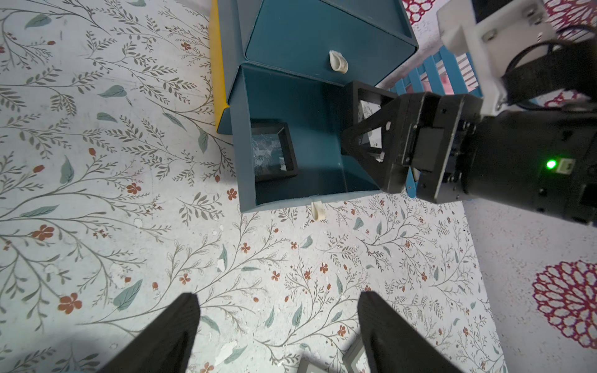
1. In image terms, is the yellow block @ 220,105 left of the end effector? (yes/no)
Yes.
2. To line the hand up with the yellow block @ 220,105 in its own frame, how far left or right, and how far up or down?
Left by 0.087 metres; up by 0.049 metres.
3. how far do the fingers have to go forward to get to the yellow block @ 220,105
0.244 metres.
